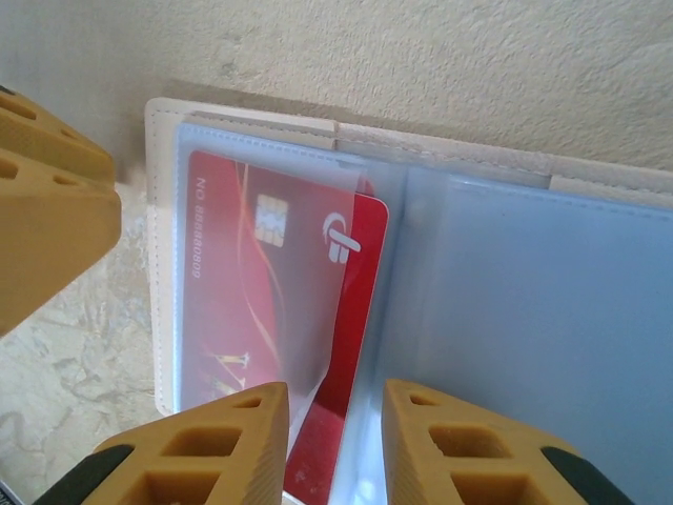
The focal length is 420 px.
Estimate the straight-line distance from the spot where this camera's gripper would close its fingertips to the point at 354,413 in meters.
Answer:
0.01

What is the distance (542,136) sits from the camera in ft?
0.24

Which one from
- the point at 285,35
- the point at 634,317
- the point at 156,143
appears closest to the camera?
the point at 634,317

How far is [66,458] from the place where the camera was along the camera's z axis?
0.713 feet

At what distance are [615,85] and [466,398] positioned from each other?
0.07 m

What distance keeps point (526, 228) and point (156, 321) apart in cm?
12.4

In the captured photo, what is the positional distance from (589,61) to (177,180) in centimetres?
9.6

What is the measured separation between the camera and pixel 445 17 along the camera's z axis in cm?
7.7

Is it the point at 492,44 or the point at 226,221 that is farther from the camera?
the point at 226,221

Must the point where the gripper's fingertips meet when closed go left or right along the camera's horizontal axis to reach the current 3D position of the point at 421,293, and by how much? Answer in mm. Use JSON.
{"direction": "right", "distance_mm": 18}

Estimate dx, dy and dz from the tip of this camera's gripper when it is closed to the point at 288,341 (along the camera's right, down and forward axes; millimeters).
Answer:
(-12, -12, 5)

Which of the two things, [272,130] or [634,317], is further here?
[272,130]

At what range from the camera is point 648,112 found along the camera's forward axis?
65mm

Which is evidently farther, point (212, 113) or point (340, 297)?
point (212, 113)

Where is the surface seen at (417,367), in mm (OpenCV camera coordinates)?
(19, 26, 93)

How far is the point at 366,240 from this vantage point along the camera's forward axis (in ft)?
0.28

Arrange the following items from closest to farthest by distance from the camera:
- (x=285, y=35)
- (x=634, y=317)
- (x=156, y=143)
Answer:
(x=634, y=317) → (x=285, y=35) → (x=156, y=143)

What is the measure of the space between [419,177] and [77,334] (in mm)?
168

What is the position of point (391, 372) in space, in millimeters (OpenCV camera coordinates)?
(13, 29, 97)

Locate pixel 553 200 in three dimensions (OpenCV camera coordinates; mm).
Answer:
(39, -9, 73)

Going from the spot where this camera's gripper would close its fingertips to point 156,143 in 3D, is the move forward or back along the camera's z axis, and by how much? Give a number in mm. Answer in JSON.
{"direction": "forward", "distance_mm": 32}

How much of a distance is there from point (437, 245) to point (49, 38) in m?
0.15

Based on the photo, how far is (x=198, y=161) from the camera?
0.10 m

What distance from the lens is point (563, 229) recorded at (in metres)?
0.07

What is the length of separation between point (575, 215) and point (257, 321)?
2.87 inches

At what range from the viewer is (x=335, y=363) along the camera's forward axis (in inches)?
3.73

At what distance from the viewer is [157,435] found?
68 millimetres
